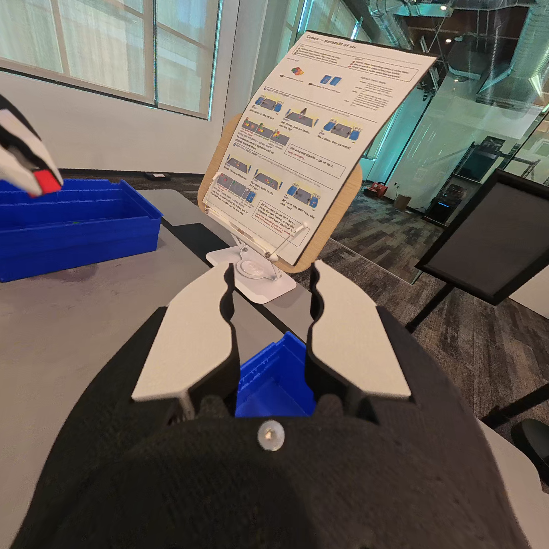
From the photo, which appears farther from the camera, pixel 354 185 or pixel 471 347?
pixel 471 347

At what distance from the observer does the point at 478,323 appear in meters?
2.274

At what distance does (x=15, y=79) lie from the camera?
1.828 meters

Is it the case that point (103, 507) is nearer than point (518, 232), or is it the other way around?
point (103, 507)

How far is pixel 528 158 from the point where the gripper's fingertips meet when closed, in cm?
562.6

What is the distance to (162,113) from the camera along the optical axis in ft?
8.869

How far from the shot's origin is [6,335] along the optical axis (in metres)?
0.332

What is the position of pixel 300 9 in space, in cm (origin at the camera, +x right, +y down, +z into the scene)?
(36.2, -375.0, 325.7)

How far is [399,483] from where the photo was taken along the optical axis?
43 mm

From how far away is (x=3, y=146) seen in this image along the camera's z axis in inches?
11.59

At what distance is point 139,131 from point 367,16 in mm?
4390

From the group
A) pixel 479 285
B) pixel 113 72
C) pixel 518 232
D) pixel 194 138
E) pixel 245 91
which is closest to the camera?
pixel 518 232

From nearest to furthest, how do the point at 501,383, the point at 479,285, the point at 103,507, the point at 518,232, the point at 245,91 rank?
the point at 103,507, the point at 518,232, the point at 479,285, the point at 501,383, the point at 245,91

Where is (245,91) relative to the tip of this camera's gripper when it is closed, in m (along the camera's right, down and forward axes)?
(-0.372, -2.326, 2.784)

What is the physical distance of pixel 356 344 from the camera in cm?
7.6

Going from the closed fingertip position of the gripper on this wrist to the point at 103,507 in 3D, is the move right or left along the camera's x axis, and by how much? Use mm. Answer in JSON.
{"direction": "left", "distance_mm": 29}

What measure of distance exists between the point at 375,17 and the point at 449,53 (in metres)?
1.900

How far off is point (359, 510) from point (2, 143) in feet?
1.591

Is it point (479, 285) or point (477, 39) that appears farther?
point (477, 39)

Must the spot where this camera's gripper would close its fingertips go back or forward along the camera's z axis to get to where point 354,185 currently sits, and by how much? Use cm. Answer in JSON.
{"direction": "forward", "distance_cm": 24.7}

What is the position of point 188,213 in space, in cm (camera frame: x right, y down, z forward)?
(-29.4, -20.9, 79.1)

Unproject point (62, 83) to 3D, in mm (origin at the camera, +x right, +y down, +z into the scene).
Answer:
(-1881, -1701, 2046)

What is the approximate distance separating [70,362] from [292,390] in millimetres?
329

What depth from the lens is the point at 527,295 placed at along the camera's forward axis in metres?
2.956

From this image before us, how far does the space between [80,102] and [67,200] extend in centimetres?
253.5

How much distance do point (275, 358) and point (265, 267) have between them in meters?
0.326

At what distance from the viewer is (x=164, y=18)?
2.313m
